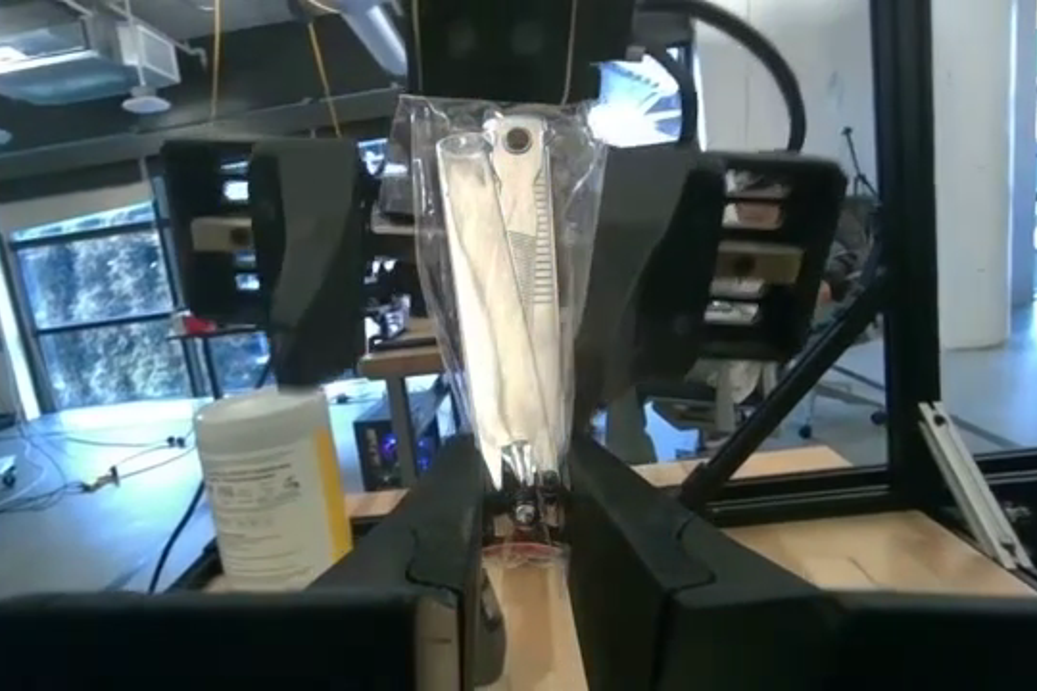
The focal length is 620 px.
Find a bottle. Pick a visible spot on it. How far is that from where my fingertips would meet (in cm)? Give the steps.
Where the fingertips would meet: at (528, 460), depth ≈ 11.0 cm
Bottle: at (267, 453), depth ≈ 47.0 cm
Forward = object depth - fingertip depth = 47.0 - 11.0 = 36.0 cm
Right of the fingertips ≈ -16.4 cm
Down from the fingertips ≈ 5.9 cm
Total distance = sqrt(forward^2 + right^2 + down^2) = sqrt(36.0^2 + (-16.4)^2 + 5.9^2) = 40.0 cm
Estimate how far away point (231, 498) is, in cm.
47.5
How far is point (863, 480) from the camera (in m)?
0.64
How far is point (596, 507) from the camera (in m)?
0.08
